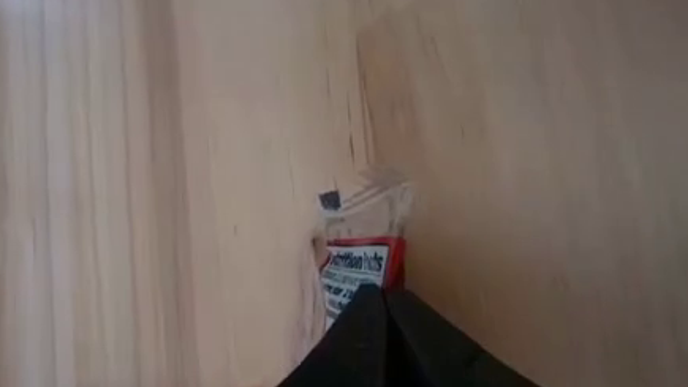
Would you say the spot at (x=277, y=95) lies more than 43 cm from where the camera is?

No

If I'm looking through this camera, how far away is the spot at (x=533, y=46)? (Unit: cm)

17.2 cm

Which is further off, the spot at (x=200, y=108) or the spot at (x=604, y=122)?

The spot at (x=200, y=108)

